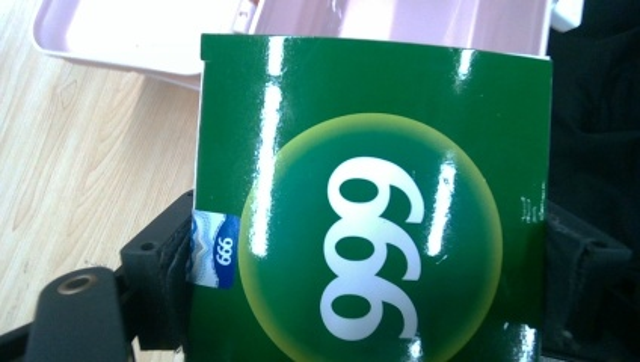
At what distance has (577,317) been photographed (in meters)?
0.07

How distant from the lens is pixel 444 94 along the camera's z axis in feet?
0.23

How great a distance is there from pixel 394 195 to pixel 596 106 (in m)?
0.34

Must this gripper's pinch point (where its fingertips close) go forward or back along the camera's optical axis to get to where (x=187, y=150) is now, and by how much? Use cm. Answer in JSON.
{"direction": "forward", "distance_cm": 19.9}

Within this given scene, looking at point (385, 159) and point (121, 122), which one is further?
point (121, 122)

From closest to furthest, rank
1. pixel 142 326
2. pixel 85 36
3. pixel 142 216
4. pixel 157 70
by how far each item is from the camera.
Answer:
pixel 142 326
pixel 157 70
pixel 85 36
pixel 142 216

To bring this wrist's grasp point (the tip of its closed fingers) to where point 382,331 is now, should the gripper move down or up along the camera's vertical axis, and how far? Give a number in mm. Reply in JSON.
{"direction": "down", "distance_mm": 25}

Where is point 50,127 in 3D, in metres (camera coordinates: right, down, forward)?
(-0.270, -0.054, 0.326)

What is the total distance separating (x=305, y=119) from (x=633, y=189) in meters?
0.34

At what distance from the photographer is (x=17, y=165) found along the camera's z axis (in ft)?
1.06

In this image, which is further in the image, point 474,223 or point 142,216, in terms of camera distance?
point 142,216

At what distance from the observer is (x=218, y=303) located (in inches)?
2.83

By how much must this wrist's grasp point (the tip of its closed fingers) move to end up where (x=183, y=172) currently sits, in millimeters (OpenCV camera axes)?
(-139, -16, 196)

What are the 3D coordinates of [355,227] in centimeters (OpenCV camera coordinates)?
(0.8, 1.0, 7.0)

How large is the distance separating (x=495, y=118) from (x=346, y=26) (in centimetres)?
29.0

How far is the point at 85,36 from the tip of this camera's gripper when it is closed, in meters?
0.24

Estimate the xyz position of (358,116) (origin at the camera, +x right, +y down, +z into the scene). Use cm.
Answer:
(0.8, -1.4, 7.0)

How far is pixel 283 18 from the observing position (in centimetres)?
22.4

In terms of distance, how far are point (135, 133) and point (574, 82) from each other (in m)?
0.42

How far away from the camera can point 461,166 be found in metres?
0.07

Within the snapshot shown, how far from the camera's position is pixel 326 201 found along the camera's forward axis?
7.0 centimetres

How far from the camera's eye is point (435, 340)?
7.0 cm

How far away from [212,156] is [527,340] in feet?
0.26

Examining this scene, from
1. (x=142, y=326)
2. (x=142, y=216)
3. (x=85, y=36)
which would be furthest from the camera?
(x=142, y=216)

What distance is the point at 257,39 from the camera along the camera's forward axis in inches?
2.78

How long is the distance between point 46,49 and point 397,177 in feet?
0.89

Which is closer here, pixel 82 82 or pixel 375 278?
pixel 375 278
